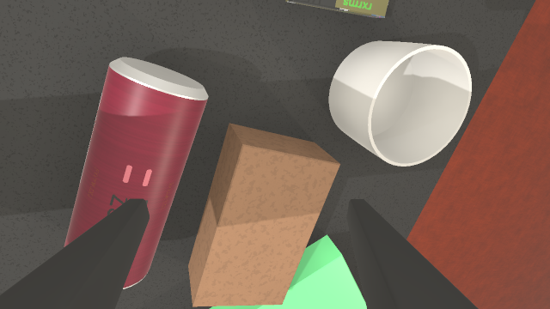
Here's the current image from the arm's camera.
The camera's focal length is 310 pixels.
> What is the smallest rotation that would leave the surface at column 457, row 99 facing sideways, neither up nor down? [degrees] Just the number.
0
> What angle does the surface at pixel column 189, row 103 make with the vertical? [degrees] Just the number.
56
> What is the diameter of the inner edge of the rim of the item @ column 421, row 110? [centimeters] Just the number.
7.7
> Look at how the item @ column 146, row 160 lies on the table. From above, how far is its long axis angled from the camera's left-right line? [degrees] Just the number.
67
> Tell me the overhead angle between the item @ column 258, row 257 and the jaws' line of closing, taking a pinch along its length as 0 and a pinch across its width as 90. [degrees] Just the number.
71
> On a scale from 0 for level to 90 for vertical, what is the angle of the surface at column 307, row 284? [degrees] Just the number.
1
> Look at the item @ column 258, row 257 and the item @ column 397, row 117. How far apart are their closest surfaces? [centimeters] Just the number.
2.1
